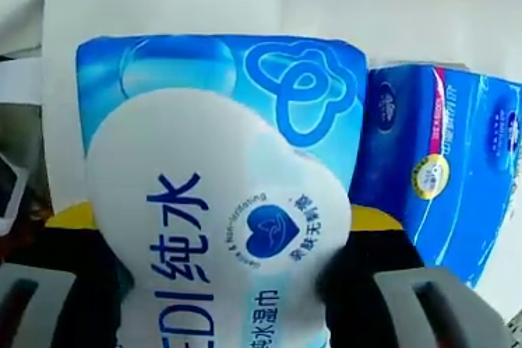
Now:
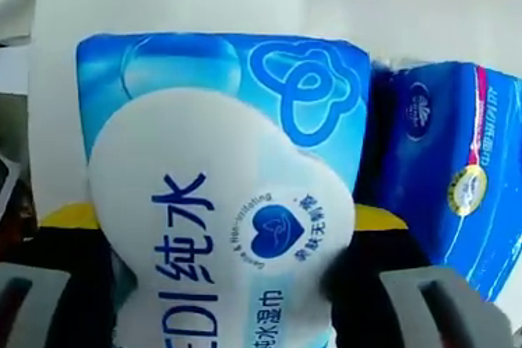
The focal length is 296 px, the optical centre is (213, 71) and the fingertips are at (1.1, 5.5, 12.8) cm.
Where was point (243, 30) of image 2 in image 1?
[237, 31]
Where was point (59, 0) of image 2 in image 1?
[63, 10]
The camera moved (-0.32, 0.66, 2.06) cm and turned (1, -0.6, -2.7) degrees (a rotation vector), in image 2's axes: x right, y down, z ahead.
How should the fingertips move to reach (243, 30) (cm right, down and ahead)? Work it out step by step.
Same point in image 1: (237, 31)
Lens distortion: small
With the camera's turn undone = (237, 31) rotated by (-1, 0.6, 2.7) degrees = (242, 37)
Parallax in y = 37 - 30 = 7 px, too small to triangulate
Depth ≈ 13.8 cm
Right of the camera = (x - centre x) · depth / focal length = (243 - 213) · 13.8 / 296 = 1.4 cm
Down from the camera = (y - centre y) · depth / focal length = (30 - 71) · 13.8 / 296 = -1.9 cm
Offset = (right, down, depth) - fingertips = (1.4, -1.9, 13.8) - (1.1, 5.5, 12.8) = (0.3, -7.4, 1.0) cm
Would the fingertips close on that exact spot? no
